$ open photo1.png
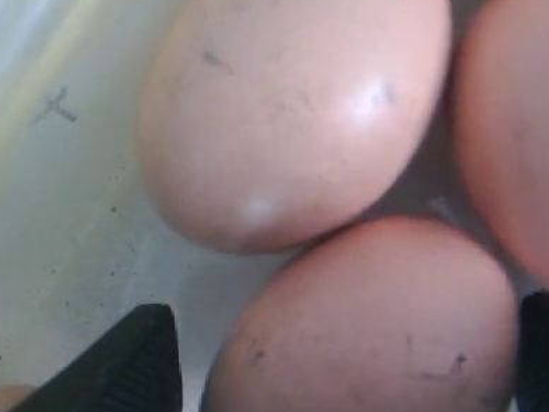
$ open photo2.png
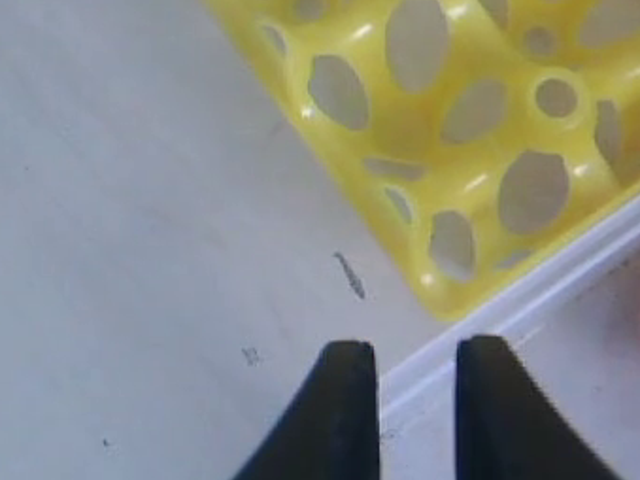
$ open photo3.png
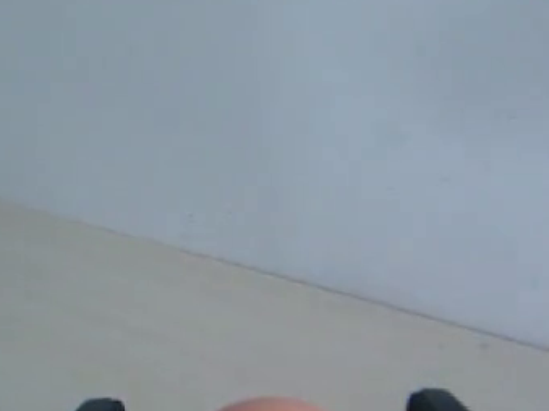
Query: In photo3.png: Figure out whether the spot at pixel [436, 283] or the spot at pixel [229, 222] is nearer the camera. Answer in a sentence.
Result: The nearer to the camera, of the spot at pixel [229, 222] and the spot at pixel [436, 283], is the spot at pixel [436, 283].
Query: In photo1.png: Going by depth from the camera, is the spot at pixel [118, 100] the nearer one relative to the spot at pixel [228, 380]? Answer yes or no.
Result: no
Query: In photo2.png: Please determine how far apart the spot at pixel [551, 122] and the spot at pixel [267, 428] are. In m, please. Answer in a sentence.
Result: Measured in 3D, the distance from the spot at pixel [551, 122] to the spot at pixel [267, 428] is 0.107 m.
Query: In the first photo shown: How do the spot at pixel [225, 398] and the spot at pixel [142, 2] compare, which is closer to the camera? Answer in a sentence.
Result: Between the spot at pixel [225, 398] and the spot at pixel [142, 2], the one closer to the camera is the spot at pixel [225, 398].
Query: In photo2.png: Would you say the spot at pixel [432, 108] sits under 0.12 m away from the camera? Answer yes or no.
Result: no
